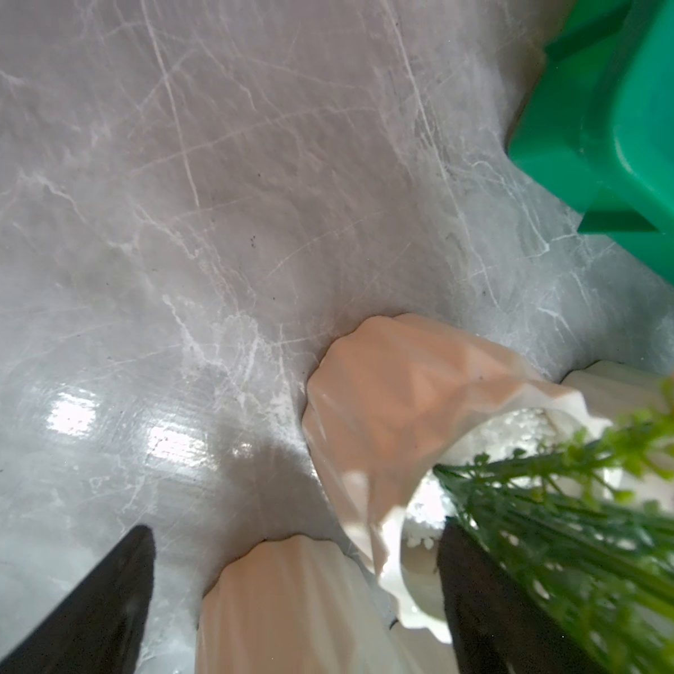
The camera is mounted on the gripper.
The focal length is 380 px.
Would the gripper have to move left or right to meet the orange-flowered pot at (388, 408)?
right
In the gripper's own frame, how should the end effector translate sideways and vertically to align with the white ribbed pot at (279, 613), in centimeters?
left: 0.9, then down: 8.0
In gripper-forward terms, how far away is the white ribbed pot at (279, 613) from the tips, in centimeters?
2.8
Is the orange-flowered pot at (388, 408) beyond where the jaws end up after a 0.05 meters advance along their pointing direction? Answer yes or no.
No
